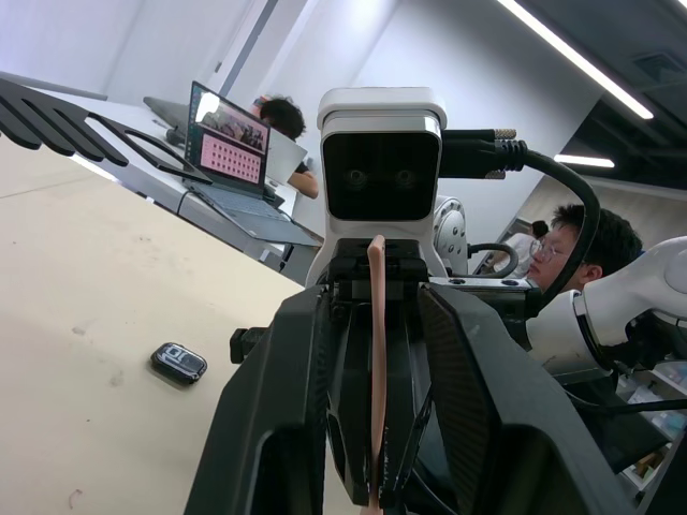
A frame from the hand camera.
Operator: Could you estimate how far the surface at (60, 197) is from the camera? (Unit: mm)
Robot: 461 millimetres
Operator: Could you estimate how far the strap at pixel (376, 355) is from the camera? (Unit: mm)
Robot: 105 millimetres
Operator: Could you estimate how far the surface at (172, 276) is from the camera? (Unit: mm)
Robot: 458 millimetres
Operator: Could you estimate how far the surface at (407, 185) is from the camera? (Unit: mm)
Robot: 153 millimetres
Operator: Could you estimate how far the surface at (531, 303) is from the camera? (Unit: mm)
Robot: 178 millimetres
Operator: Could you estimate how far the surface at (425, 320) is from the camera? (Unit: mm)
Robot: 92 millimetres
